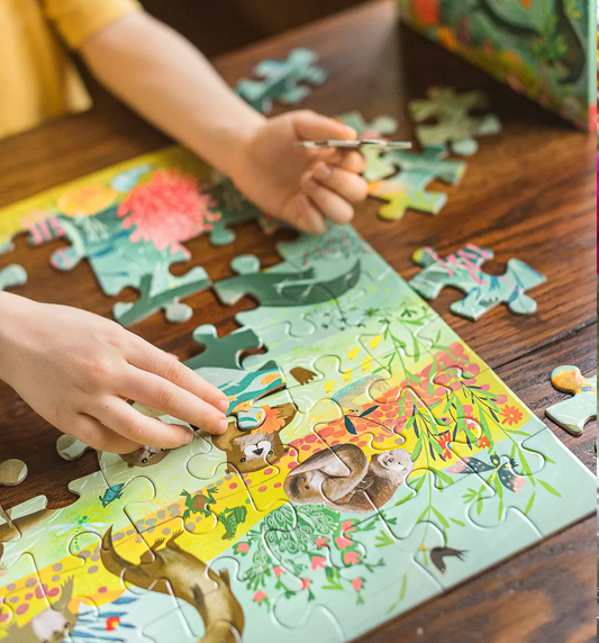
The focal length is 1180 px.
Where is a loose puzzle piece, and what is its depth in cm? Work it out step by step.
Location: (477, 281)
Edges: (420, 271), (544, 282)
Apparent size = sqrt((544 - 420)**2 + (282 - 271)**2) = 124 px
Physical size ~ 6.8 cm
Distance = focal length * physical size / apparent size = 1180 * 6.8 / 124 = 64.7 cm
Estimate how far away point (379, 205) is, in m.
0.708
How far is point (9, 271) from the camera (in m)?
0.696
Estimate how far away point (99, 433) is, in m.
0.592
